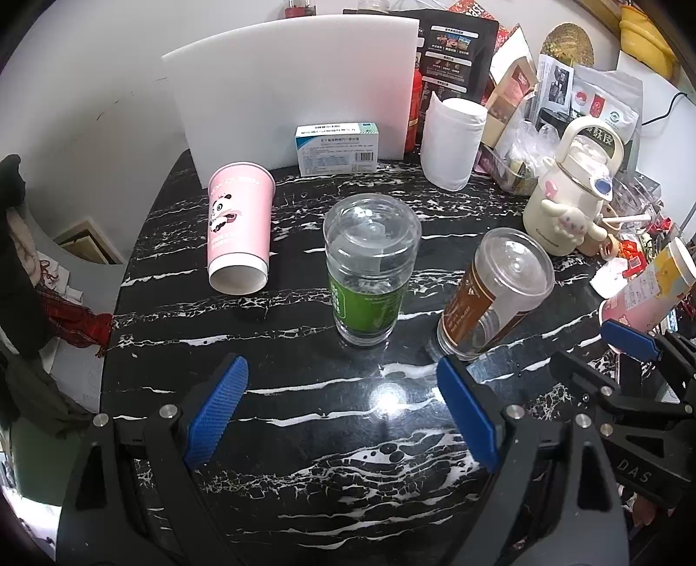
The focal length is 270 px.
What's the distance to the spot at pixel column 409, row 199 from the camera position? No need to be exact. Around 37 centimetres.
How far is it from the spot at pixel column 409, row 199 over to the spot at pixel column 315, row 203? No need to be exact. Around 14 centimetres.
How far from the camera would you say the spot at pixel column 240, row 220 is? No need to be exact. Around 25 centimetres.
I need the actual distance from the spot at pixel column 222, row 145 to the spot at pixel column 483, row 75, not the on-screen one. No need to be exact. Around 44 centimetres.
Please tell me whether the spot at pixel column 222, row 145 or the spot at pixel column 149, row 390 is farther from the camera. The spot at pixel column 222, row 145.
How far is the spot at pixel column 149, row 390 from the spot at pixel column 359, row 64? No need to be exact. Around 49 centimetres.
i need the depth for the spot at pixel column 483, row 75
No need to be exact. Around 29 centimetres.
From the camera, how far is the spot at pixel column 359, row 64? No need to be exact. Around 28 centimetres.
